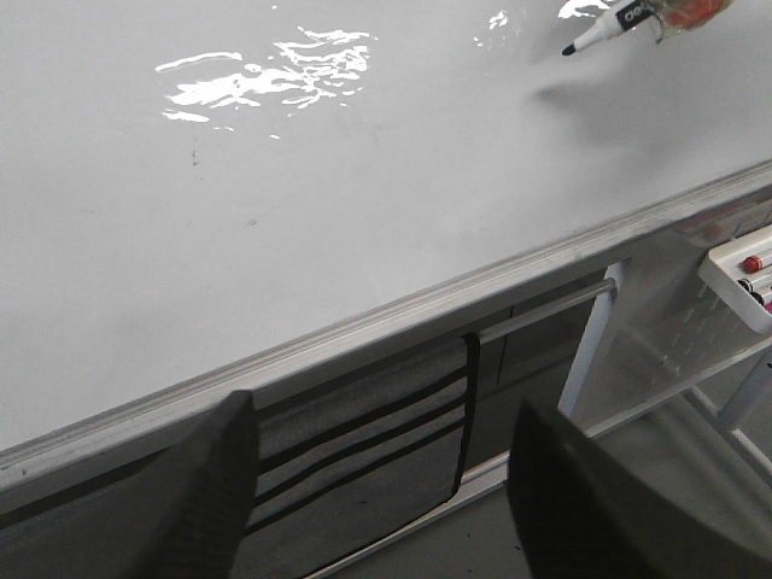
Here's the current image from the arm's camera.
Operator: What's the approach-axis offset to the marker at x=615, y=23 from the fingertips (m)?
Robot: 0.24
Operator: Left or right of the gripper: the marker at x=615, y=23?
Robot: right
Operator: Homework: in the wrist camera image, how far above or below the gripper axis is the marker at x=615, y=23 (m)? Positive means up.
Robot: 0.08
